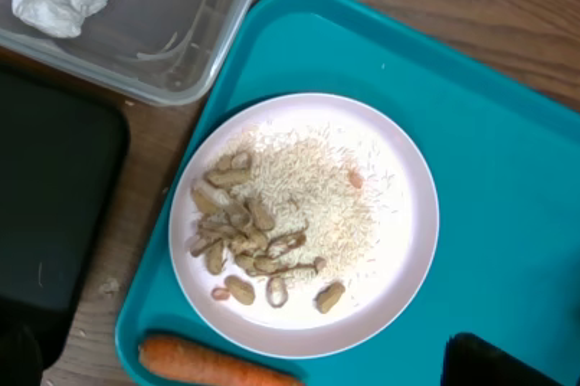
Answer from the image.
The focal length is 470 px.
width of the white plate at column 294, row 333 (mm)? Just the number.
186
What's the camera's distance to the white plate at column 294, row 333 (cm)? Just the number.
34.2
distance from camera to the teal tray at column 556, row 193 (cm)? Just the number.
35.4
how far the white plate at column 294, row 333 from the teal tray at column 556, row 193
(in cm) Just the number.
22.6
